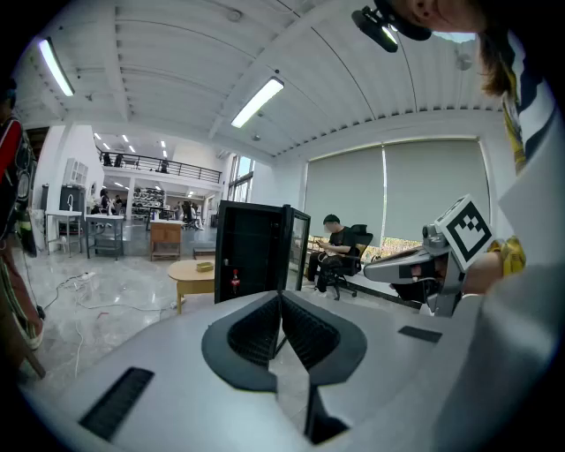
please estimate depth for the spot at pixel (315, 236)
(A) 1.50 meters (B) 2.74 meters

B

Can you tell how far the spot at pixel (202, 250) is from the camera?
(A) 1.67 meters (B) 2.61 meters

B

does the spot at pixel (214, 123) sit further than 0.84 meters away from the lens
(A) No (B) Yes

B

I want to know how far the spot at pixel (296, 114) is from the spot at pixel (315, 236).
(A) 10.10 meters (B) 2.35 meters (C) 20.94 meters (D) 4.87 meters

B

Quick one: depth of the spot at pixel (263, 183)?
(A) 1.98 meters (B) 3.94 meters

B

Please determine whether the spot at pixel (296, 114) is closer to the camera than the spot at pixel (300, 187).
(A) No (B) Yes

B

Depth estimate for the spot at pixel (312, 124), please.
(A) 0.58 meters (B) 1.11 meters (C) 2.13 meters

C

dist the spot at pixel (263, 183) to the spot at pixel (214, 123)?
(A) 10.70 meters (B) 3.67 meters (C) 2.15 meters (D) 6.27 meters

C

